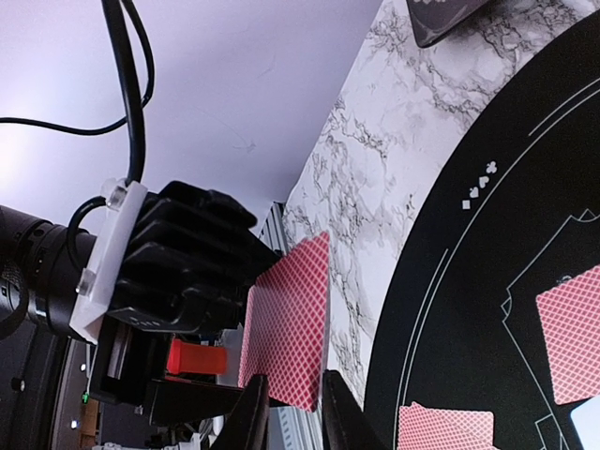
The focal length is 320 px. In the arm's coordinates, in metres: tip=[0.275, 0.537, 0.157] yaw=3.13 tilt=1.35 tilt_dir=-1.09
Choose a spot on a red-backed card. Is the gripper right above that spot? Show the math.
Red-backed card: at (286, 316)
Where the gripper would land: (514, 366)
Error right in the picture ~ -0.025 m
Error up in the picture ~ 0.032 m
Picture right, in the arm's axes = (cos(yaw), sin(yaw)) = (cos(3.13), sin(3.13)) = (-1.000, 0.012)
Picture up, in the arm's axes = (-sin(yaw), cos(yaw)) = (-0.012, -1.000)
Move = error right * picture right + error up * picture up = -0.025 * (-1.000, 0.012) + 0.032 * (-0.012, -1.000) = (0.025, -0.032) m
New position = tip + move = (0.275, 0.537) + (0.025, -0.032) = (0.300, 0.505) m
Distance to move = sqrt(0.025**2 + (-0.032)**2) = 0.041 m
Lined up (within 0.02 m)? 0.041 >= 0.02, so no
